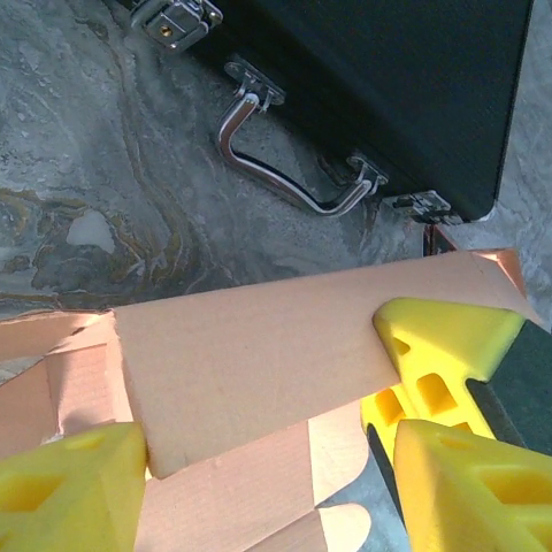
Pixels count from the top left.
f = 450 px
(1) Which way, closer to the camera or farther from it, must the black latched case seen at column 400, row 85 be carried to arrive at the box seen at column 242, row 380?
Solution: Closer.
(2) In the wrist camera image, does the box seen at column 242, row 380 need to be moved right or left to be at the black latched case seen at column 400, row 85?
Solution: Right.
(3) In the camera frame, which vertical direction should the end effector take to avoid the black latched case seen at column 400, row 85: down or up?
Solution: Down.
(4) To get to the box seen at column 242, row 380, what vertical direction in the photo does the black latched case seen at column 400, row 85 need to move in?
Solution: Down.
